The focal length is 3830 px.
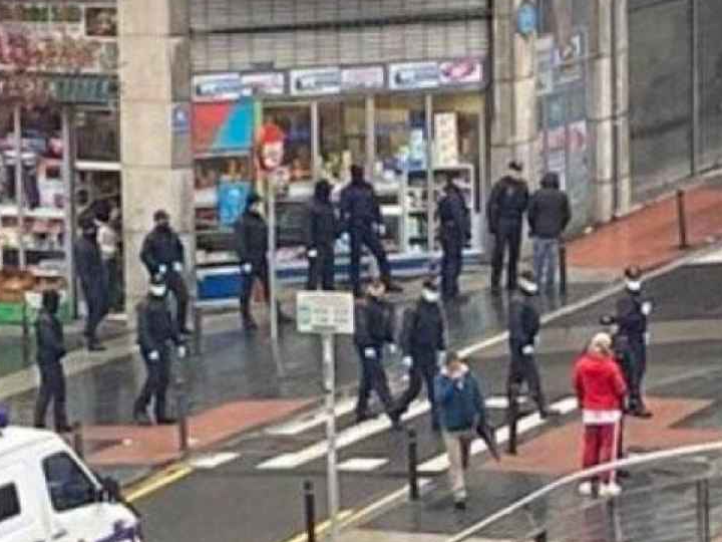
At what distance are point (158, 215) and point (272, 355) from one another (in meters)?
2.24

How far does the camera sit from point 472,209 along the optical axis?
157 ft

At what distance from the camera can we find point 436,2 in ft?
155

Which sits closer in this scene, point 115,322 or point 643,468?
point 643,468

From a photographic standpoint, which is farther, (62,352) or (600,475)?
(62,352)

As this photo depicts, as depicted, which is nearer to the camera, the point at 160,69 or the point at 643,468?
the point at 643,468

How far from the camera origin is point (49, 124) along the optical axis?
4669 cm

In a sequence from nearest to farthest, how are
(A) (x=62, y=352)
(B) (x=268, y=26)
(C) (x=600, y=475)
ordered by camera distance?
1. (C) (x=600, y=475)
2. (A) (x=62, y=352)
3. (B) (x=268, y=26)

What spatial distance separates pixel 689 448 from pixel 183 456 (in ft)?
20.2

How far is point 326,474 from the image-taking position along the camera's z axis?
3643 centimetres

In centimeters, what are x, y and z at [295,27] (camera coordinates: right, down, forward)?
(-80, -295, 4645)

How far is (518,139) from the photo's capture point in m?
47.8

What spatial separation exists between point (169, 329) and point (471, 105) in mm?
9161

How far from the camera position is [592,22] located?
49983 mm

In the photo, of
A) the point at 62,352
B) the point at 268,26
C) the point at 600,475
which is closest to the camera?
the point at 600,475

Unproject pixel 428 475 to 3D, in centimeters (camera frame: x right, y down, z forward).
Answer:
(64, 192, 3608)

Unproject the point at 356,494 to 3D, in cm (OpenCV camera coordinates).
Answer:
(-4, 207, 3562)

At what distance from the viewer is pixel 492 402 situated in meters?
39.2

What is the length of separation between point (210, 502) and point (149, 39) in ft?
35.4

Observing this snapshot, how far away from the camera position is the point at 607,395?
3346cm

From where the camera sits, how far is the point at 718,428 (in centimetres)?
3667

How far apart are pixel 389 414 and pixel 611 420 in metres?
5.50

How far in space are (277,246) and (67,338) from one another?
9.59 feet
